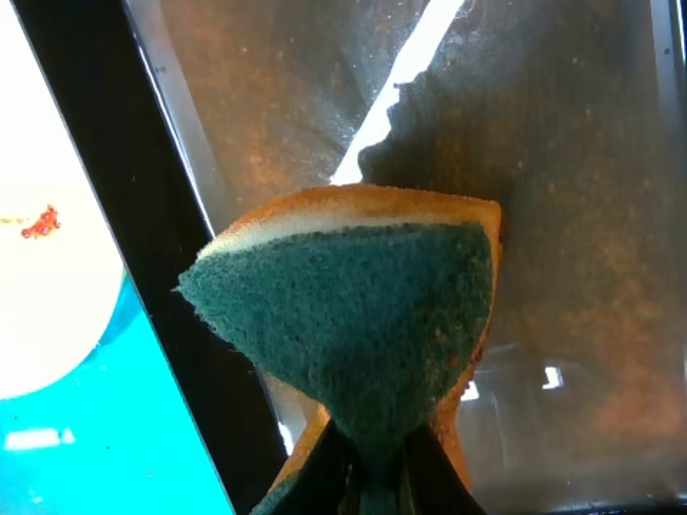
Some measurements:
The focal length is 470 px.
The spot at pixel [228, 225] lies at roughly 0.176 metres from the camera.
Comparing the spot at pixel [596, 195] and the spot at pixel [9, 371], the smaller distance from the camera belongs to the spot at pixel [596, 195].
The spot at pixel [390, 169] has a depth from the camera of 0.158 metres.
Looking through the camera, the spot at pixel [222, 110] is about 0.163 metres away.
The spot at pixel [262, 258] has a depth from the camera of 0.076 metres.
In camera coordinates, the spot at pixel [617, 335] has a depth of 0.160 metres.
